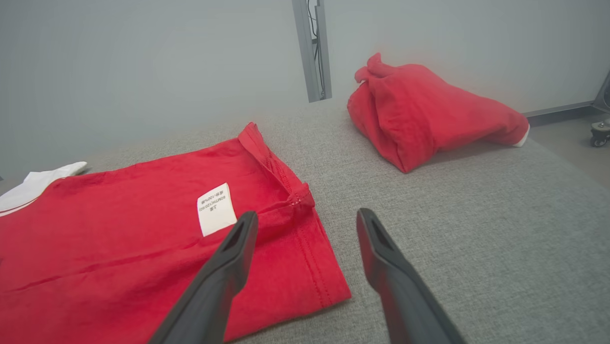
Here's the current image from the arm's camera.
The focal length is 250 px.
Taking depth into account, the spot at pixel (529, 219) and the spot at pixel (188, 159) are 33.3 cm apart.
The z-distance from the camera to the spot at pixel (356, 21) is 64.3 cm.
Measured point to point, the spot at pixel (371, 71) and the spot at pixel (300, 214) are 20.2 cm apart.
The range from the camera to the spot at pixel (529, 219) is 17.6 cm.
